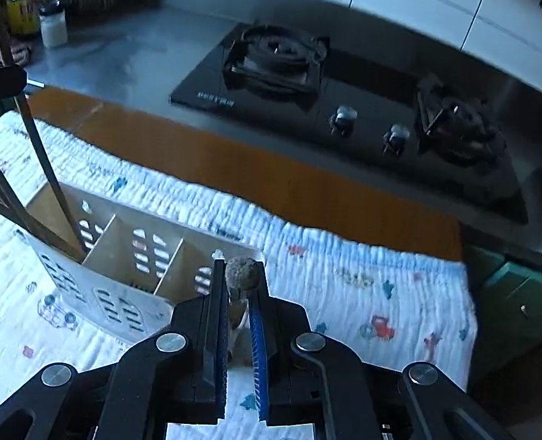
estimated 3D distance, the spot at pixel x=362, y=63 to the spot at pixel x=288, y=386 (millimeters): 936
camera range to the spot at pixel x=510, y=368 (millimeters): 858
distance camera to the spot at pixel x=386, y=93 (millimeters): 790
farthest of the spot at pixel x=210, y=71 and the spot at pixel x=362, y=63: spot at pixel x=362, y=63
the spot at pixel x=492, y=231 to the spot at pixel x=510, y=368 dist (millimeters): 598
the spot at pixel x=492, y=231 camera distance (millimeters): 579
